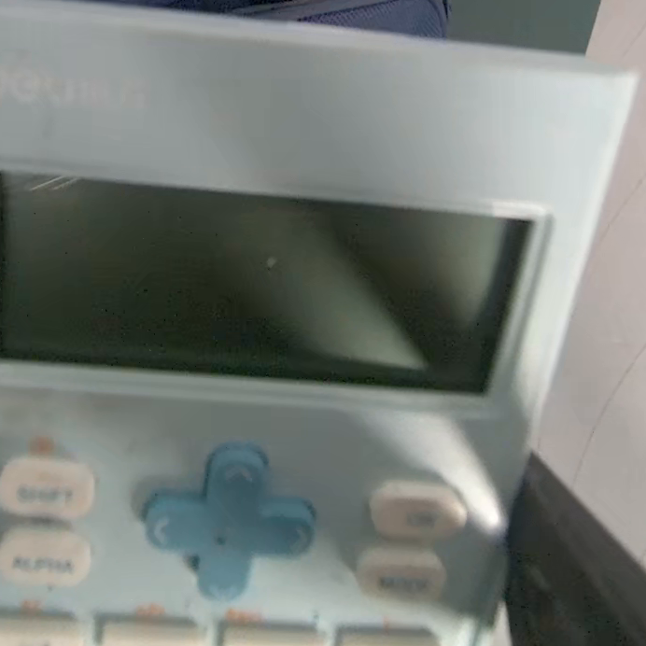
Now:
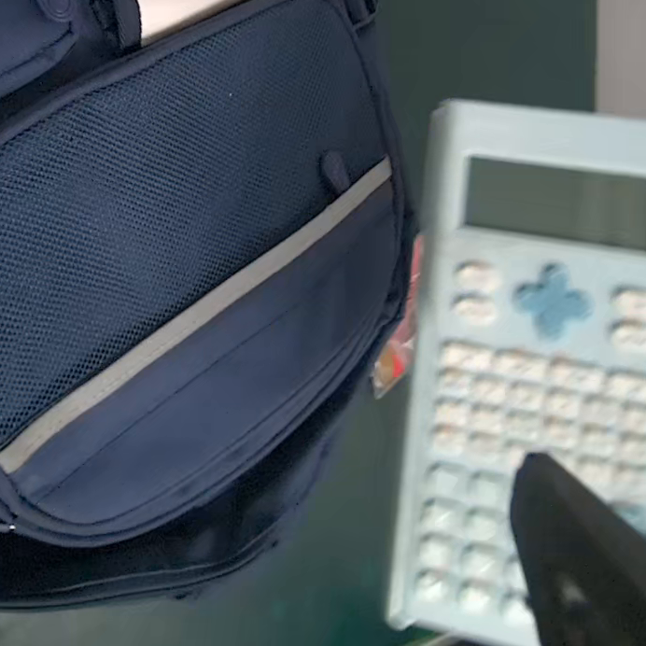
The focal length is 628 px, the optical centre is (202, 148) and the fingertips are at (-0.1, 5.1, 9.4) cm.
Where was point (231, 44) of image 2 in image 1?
[358, 24]
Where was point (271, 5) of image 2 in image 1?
out of view
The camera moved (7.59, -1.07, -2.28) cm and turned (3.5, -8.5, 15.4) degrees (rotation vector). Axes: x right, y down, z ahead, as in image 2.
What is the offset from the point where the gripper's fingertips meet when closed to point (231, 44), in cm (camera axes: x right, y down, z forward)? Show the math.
Match in image 1: (358, 24)
Lens distortion: small
Without the rotation = (358, 24) rotated by (-3.5, 8.5, -15.4) degrees = (422, 8)
Parallax in x = 422 − 231 = 191 px
Pixels from centre = 422 − 202 = 220 px
Depth = (focal length × move right − pixels from centre × move ahead) / parallax = (628 × 7.59 − 220 × (-2.28)) / 191 = (4766.52 − (-501.6)) / 191 = 5268.12 / 191 = 27.6 cm
Right of the camera ≈ 1.3 cm
Down from the camera ≈ -4.3 cm
Offset = (right, down, depth) − fingertips = (1.3, -4.3, 27.6) − (-0.1, 5.1, 9.4) = (1.4, -9.4, 18.2) cm
Between the fingers? no
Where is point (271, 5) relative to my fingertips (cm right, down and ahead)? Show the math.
Match in image 1: out of view, so can't triangulate
Depth by eye ≈ 29.2 cm
Right of the camera ≈ 3.2 cm
Down from the camera ≈ -6.2 cm
Offset = (right, down, depth) − fingertips = (3.2, -6.2, 29.2) − (-0.1, 5.1, 9.4) = (3.3, -11.3, 19.8) cm
Between the fingers? no
